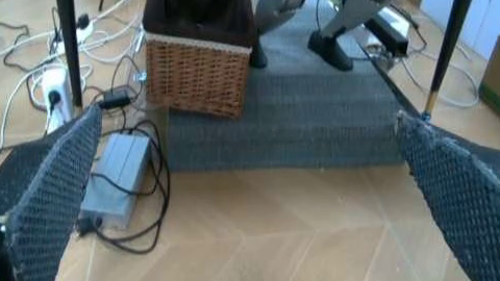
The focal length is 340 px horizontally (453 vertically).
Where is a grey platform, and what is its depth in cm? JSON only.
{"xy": [311, 115], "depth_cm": 107.8}
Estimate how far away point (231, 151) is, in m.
1.04
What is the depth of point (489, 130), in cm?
122.0
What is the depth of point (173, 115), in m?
1.05
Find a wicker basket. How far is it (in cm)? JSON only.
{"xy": [198, 76], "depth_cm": 99.4}
